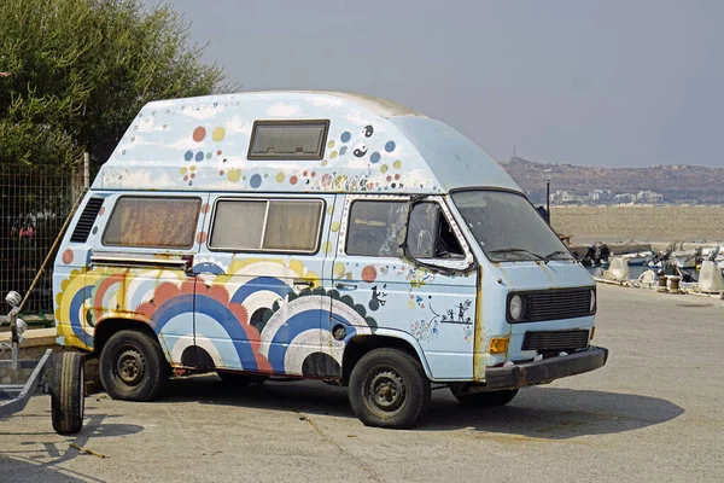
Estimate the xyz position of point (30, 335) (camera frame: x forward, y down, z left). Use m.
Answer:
(12.98, 1.05, 3.71)

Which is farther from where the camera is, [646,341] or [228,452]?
[646,341]

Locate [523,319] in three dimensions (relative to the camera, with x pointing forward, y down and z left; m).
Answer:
(9.92, 0.67, -1.38)

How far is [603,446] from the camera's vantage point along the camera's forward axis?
9664 mm

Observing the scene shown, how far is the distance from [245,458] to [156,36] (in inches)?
544

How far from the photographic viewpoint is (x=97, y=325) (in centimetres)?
1187

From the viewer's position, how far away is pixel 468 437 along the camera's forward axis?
1008 centimetres

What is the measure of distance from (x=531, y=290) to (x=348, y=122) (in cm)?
242

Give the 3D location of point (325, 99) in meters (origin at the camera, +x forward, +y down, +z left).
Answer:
(11.18, -1.37, 0.36)

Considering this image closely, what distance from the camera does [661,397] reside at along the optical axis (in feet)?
40.9

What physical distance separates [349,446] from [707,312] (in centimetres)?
1660

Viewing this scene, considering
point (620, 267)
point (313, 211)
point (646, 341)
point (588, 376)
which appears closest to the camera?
point (313, 211)

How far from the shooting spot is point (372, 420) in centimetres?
1038

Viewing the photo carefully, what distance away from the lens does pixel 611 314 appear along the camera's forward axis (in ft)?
78.0

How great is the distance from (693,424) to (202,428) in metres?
4.53

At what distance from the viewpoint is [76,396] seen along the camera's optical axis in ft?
32.2

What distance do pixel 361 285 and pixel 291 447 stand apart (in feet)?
5.51

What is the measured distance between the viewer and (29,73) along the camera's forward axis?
60.5 ft

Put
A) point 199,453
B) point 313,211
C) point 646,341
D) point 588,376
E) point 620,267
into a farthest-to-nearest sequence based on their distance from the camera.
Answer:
point 620,267, point 646,341, point 588,376, point 313,211, point 199,453

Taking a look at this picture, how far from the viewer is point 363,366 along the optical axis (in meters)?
10.4

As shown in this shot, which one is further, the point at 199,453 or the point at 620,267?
the point at 620,267

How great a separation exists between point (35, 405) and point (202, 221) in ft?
8.14

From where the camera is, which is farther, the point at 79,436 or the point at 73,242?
the point at 73,242
